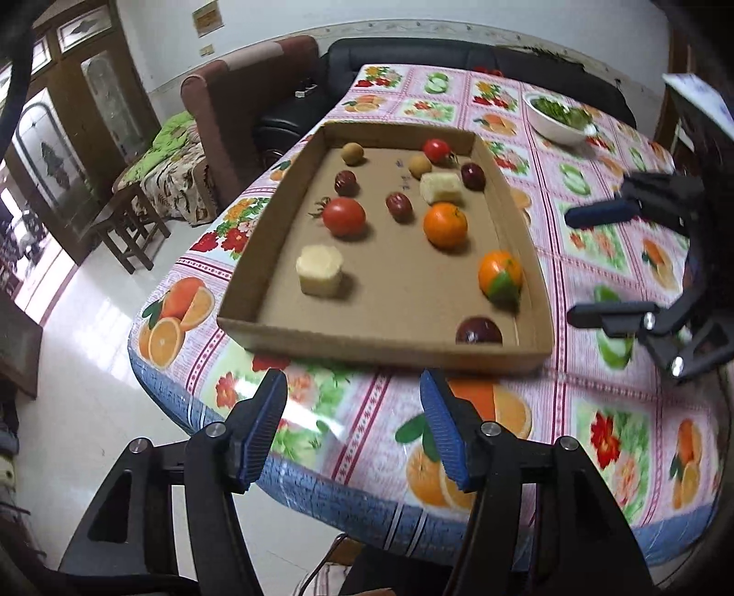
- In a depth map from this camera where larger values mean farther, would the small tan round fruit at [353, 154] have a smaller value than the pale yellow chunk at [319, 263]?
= no
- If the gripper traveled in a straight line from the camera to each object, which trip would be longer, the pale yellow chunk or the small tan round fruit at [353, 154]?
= the small tan round fruit
